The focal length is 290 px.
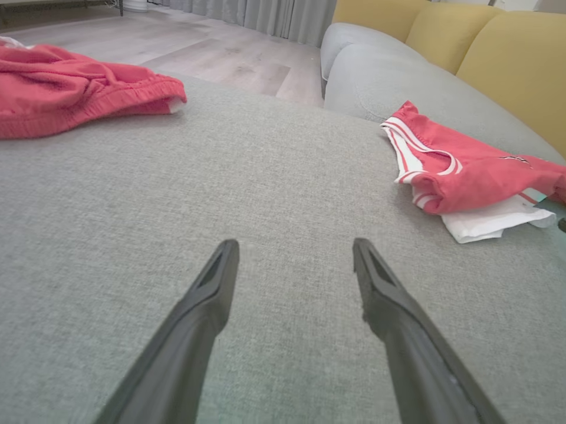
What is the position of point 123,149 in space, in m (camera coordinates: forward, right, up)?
(0.222, -0.120, 0.047)

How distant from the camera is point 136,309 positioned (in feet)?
0.44

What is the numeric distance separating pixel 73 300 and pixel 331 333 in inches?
4.87

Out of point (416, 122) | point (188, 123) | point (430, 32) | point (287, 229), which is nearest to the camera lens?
point (287, 229)

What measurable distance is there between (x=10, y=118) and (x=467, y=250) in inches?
13.26

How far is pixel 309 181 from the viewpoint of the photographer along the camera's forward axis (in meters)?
0.23

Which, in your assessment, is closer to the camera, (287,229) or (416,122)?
(287,229)

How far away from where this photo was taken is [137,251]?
0.515ft

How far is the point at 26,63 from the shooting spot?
0.22 metres

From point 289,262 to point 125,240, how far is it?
92mm

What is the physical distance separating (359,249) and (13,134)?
0.834ft

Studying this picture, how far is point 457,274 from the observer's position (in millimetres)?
182

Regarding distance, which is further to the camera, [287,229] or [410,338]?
[287,229]

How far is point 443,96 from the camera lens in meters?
0.71

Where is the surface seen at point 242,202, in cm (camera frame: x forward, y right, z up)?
(19.8, -2.7, 0.6)

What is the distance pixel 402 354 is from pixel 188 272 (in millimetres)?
117

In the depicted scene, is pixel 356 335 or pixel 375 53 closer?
pixel 356 335

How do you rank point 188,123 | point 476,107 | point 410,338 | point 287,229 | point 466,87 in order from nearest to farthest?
point 410,338, point 287,229, point 188,123, point 476,107, point 466,87

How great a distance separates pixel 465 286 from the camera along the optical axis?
17.6cm

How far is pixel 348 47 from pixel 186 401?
5.061 feet

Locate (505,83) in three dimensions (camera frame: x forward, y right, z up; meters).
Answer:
(1.027, 0.824, 0.479)

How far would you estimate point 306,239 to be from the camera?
182 millimetres

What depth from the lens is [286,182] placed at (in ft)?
0.73
